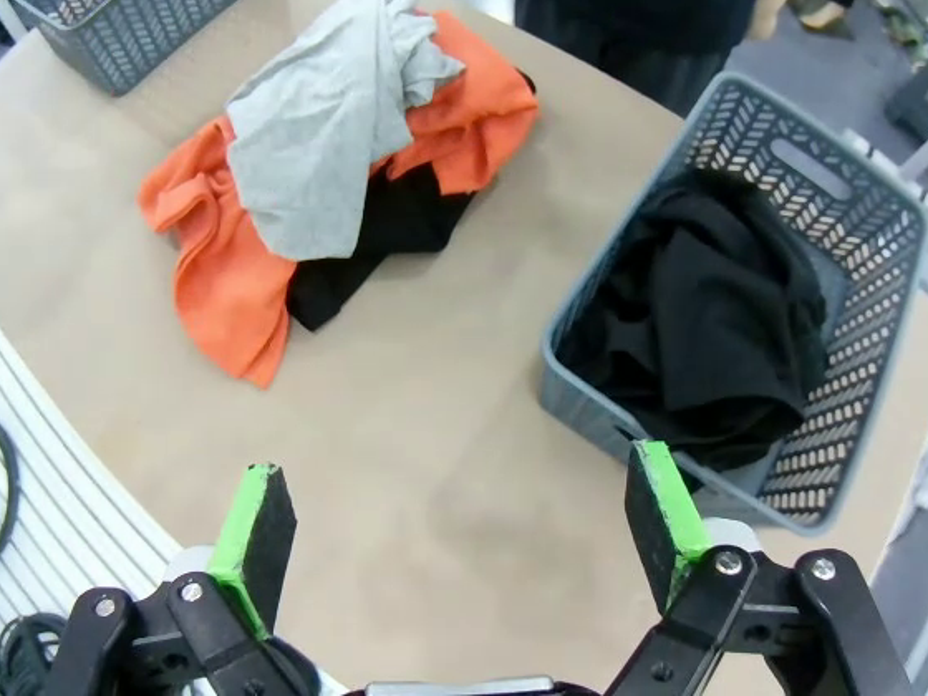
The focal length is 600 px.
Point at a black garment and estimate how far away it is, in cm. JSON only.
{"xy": [410, 219], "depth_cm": 48.4}
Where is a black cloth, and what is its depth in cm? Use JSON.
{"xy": [696, 335], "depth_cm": 31.9}
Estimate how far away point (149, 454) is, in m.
0.434
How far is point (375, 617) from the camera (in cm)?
40.1
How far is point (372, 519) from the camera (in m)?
0.428
